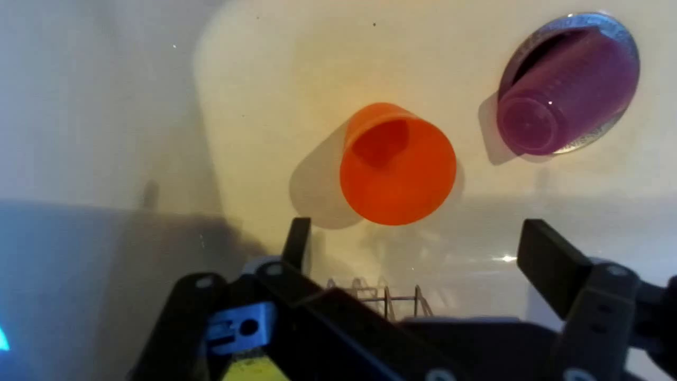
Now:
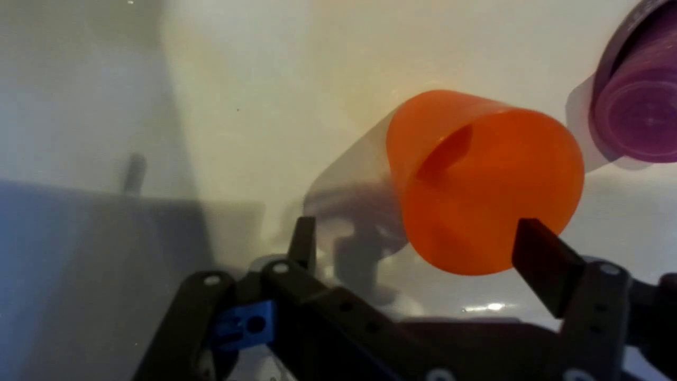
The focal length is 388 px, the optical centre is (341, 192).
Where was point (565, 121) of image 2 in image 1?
[474, 127]
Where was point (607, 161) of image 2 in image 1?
[515, 155]
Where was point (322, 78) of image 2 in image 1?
[298, 94]
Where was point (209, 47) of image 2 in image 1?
[220, 74]
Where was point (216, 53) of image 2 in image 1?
[225, 78]
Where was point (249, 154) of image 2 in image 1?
[248, 148]
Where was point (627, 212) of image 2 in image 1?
[537, 196]
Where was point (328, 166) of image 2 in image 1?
[305, 157]
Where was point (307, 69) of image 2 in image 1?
[287, 88]
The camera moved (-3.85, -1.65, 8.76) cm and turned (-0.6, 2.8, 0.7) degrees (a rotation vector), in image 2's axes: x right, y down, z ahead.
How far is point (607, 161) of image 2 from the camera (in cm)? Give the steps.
In image 1: (515, 155)
Lens distortion: small
Without the rotation = (515, 155) rotated by (0.6, -2.8, -0.7) degrees = (492, 150)
Shift in x = 492 - 607 = -115 px
Pixels from centre = 492 - 341 = 151 px
Depth = (focal length * move right - pixels from centre * move ahead) / shift = (388 * (-3.85) - 151 * 8.76) / (-115) = (-1493.8 - 1322.76) / (-115) = -2816.56 / (-115) = 24.5 cm
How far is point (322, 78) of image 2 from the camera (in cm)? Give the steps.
In image 1: (298, 94)
Lens distortion: small
Without the rotation = (298, 94) rotated by (0.6, -2.8, -0.7) degrees = (277, 90)
Shift in x = 277 - 322 = -45 px
Pixels from centre = 277 - 341 = -64 px
Depth = (focal length * move right - pixels from centre * move ahead) / shift = (388 * (-3.85) - (-64) * 8.76) / (-45) = (-1493.8 - (-560.64)) / (-45) = -933.16 / (-45) = 20.7 cm
